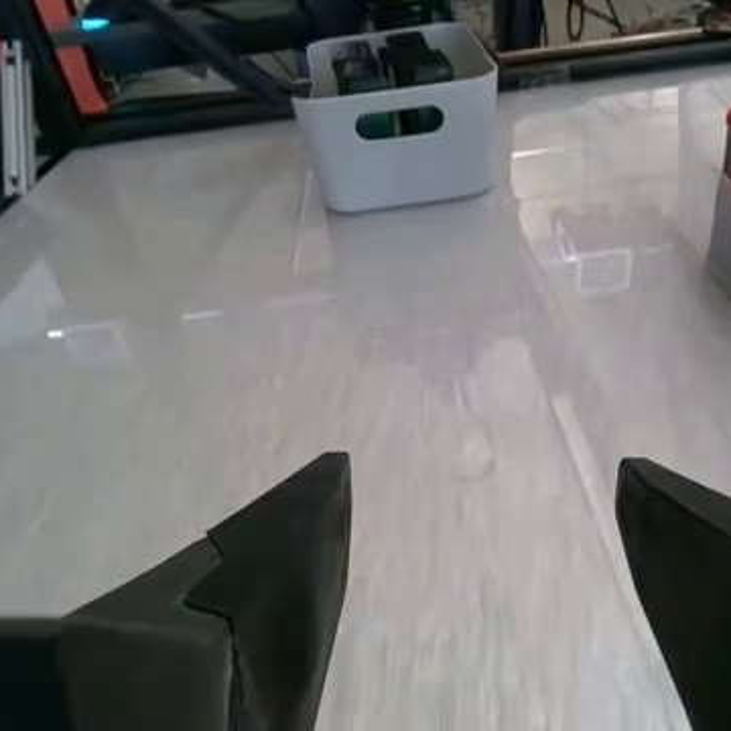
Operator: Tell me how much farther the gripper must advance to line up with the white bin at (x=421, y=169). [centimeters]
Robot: 38 cm
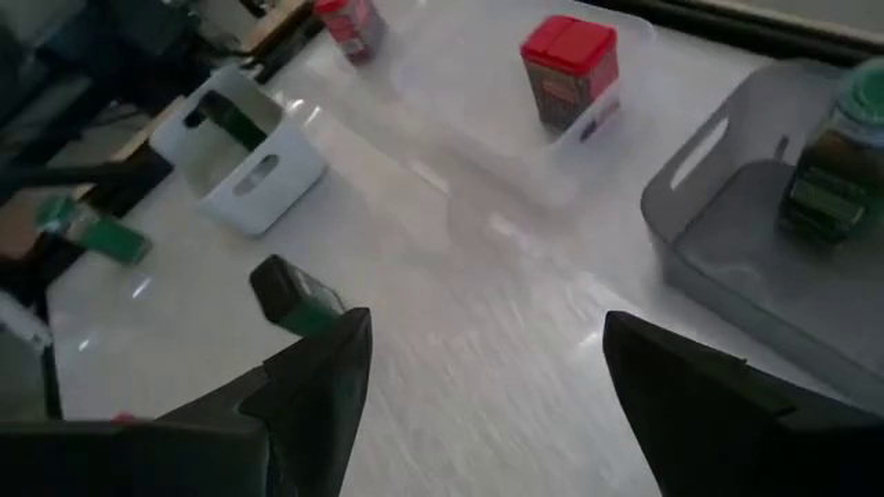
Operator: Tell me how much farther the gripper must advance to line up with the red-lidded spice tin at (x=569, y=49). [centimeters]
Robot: 26 cm
